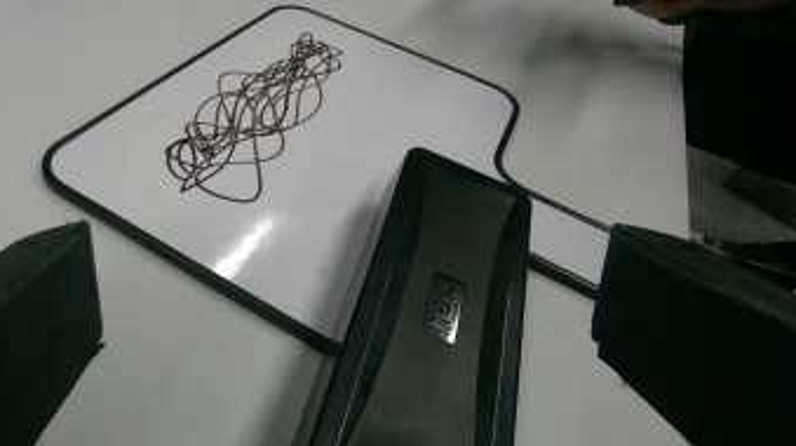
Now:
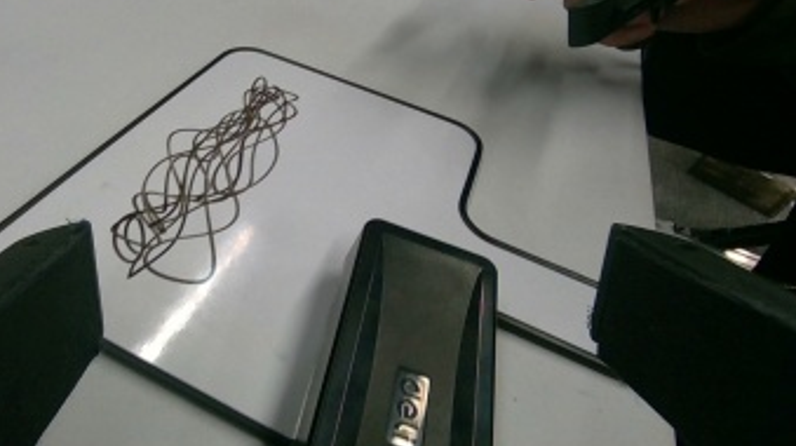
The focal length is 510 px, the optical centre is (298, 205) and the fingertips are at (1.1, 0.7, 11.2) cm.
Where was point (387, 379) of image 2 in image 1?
[425, 280]
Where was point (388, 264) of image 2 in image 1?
[429, 185]
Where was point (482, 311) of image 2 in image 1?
[515, 235]
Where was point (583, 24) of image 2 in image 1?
out of view
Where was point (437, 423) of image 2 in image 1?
[470, 322]
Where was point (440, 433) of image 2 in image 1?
[472, 330]
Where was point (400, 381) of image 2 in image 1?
[436, 284]
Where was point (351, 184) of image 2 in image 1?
[390, 130]
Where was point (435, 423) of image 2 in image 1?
[468, 322]
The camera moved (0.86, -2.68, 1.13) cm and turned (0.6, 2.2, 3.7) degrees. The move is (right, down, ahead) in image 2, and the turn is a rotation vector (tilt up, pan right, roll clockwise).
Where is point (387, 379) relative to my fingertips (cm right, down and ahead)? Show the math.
Match in image 1: (425, 280)
Lens distortion: small
With the camera's turn undone = (425, 280) rotated by (-0.6, -2.2, -3.7) degrees = (409, 277)
Parallax in y = 277 − 379 = -102 px
Pixels from centre = 277 − 205 = 72 px
Depth = (focal length × move down − pixels from centre × move ahead) ÷ parallax = (510 × (-2.68) − 72 × 1.13) ÷ (-102) = (-1366.8 − 81.36) ÷ (-102) = -1448.16 ÷ (-102) = 14.2 cm
Right of the camera = (x − centre x) × depth ÷ focal length = (387 − 298) × 14.2 ÷ 510 = 2.5 cm
Down from the camera = (y − centre y) × depth ÷ focal length = (379 − 205) × 14.2 ÷ 510 = 4.8 cm
From the fingertips = (right, down, depth) − fingertips = (2.5, 4.8, 14.2) − (1.1, 0.7, 11.2) = (1.4, 4.1, 3.0) cm
Between the fingers? no
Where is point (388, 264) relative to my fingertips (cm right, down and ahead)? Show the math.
Match in image 1: (429, 185)
Lens distortion: small
With the camera's turn undone = (429, 185) rotated by (-0.6, -2.2, -3.7) degrees = (407, 183)
Parallax in y = 183 − 264 = -81 px
Pixels from centre = 183 − 205 = -22 px
Depth = (focal length × move down − pixels from centre × move ahead) ÷ parallax = (510 × (-2.68) − (-22) × 1.13) ÷ (-81) = (-1366.8 − (-24.86)) ÷ (-81) = -1341.94 ÷ (-81) = 16.6 cm
Right of the camera = (x − centre x) × depth ÷ focal length = (388 − 298) × 16.6 ÷ 510 = 2.9 cm
Down from the camera = (y − centre y) × depth ÷ focal length = (264 − 205) × 16.6 ÷ 510 = 1.9 cm
From the fingertips = (right, down, depth) − fingertips = (2.9, 1.9, 16.6) − (1.1, 0.7, 11.2) = (1.8, 1.2, 5.4) cm
Between the fingers? no
